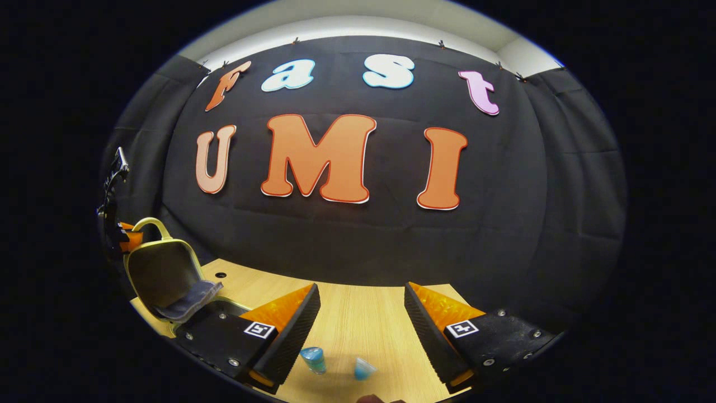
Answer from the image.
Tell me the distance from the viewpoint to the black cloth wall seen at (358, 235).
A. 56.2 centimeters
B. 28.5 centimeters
A.
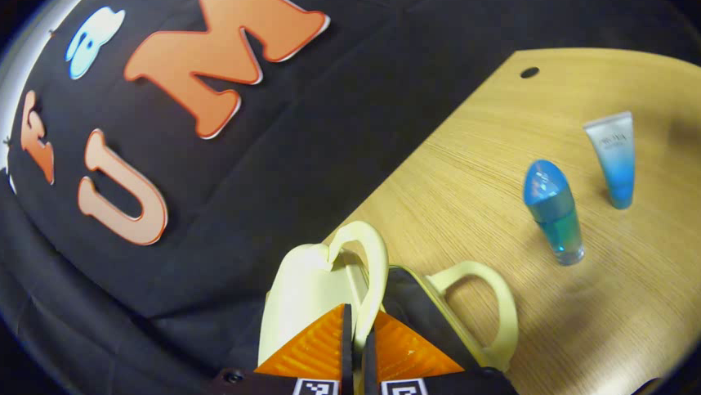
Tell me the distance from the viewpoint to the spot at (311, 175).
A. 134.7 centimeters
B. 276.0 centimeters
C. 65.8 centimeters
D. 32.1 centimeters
C.
